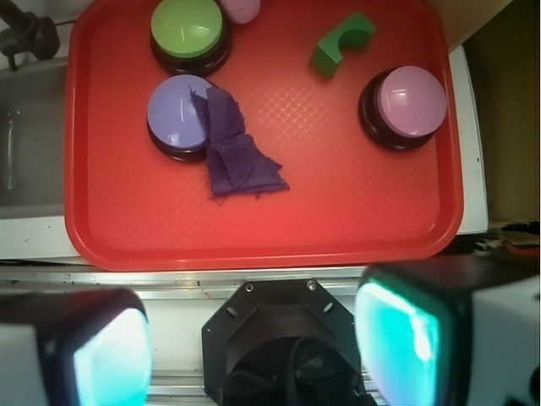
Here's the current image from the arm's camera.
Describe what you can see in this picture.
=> A red tray with rounded corners holds three round push buttons with dark bases, a small arch-shaped block and a rumpled purple item. Part of a small pink object shows at the top edge. Two gripper fingers with glowing blue-green faces reach in at the bottom.
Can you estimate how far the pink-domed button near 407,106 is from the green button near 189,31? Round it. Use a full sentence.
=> The direct distance between the green button near 189,31 and the pink-domed button near 407,106 works out to 0.23 m.
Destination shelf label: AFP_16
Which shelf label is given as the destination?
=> The destination shelf label is AFP_16.
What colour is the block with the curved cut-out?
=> The block is green.
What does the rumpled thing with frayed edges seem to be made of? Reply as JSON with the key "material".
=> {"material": "fabric"}
